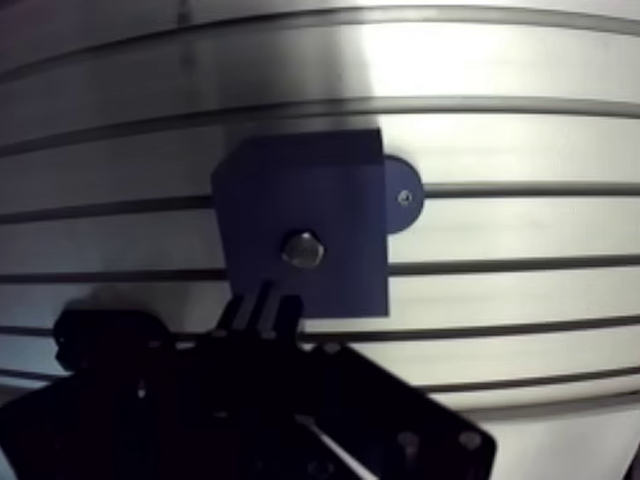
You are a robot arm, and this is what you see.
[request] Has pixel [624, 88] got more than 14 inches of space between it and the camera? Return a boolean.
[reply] False
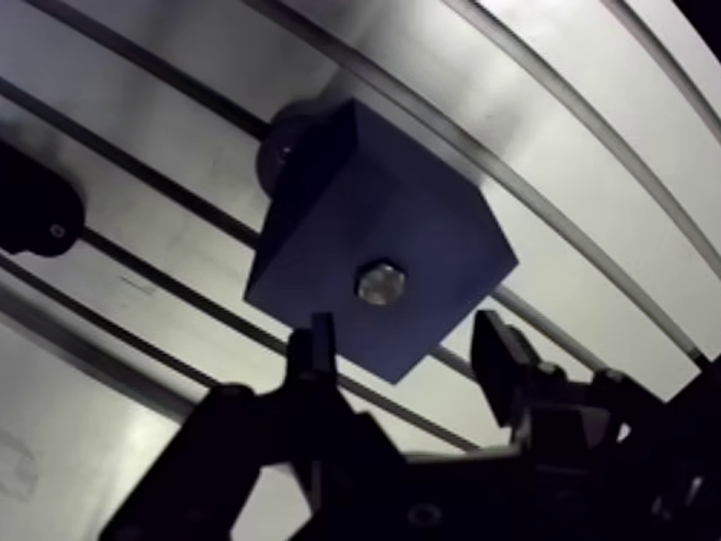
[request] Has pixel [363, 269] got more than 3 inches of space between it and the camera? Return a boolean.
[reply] True
